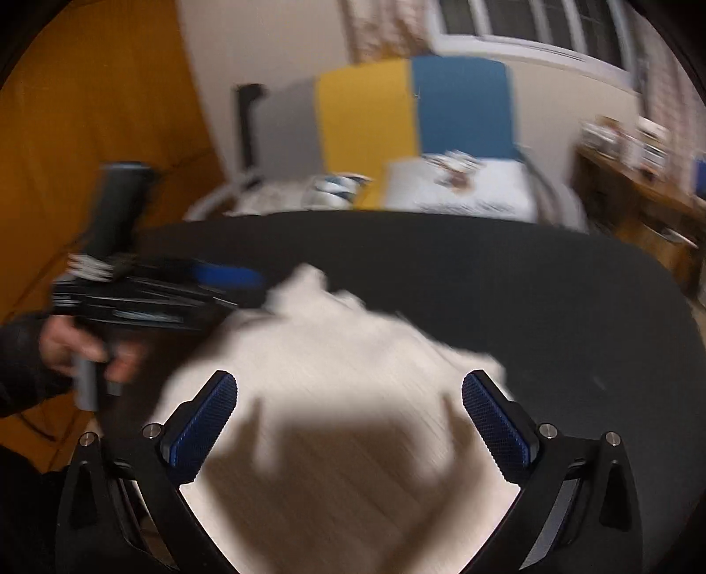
Question: Estimate depth: pixel (347,190). Use centimetres. Digits only.
Answer: 87.1

Question: Distance of pixel (347,190) relative to pixel (193,254), in centimetres? Digits only.
Answer: 55.3

Question: For this image, determine the depth of pixel (522,359). Use centimetres. Digits only.
Answer: 20.0

Question: Work out which of pixel (525,152) and pixel (556,146) is closer to the camera.
Answer: pixel (525,152)

Question: Which of these two is further from the camera: pixel (384,147), pixel (559,288)?
Answer: pixel (384,147)

Question: pixel (193,254) further than 100 centimeters from cam
Answer: No

